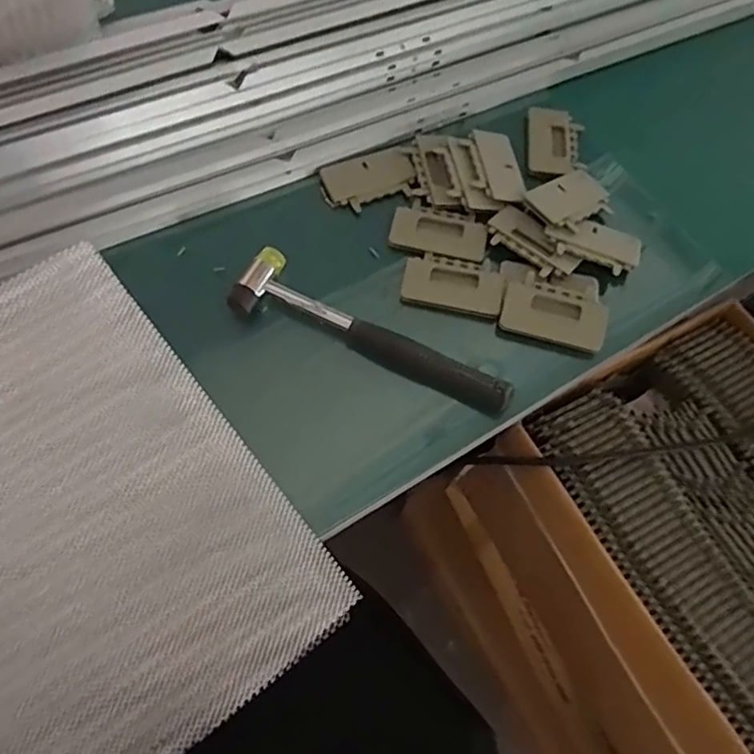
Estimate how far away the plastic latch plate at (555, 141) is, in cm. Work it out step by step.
Edges: (553, 109), (553, 176)
True size ≈ 6.6 cm
Apparent size = 176 - 109 = 67 px
Focal length ≈ 610 px
Distance from the camera = focal length · true size / apparent size = 610 · 6.6 / 67 = 60.1 cm
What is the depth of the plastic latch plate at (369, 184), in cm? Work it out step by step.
Edges: (324, 195), (415, 167)
True size ≈ 8.9 cm
Apparent size = √((415 - 324)² + (195 - 167)²) = 95 px
Distance from the camera = focal length · true size / apparent size = 610 · 8.9 / 95 = 57.1 cm
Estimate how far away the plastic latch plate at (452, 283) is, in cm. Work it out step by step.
Edges: (403, 275), (503, 295)
True size ≈ 8.8 cm
Apparent size = √((503 - 403)² + (295 - 275)²) = 102 px
Distance from the camera = focal length · true size / apparent size = 610 · 8.8 / 102 = 52.6 cm
